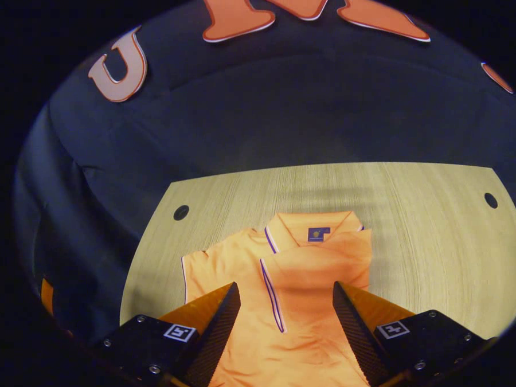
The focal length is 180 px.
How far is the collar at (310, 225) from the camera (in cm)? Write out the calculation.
Physical size ≈ 17.6 cm
Edge pixels: (265, 235), (356, 216)
Size in the image = sqrt((356 - 265)^2 + (235 - 216)^2) = 93 px
Distance = focal length * physical size / size in the image = 180 * 17.6 / 93 = 34.1 cm
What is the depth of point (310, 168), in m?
0.448
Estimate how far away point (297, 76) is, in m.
0.221
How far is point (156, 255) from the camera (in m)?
0.374
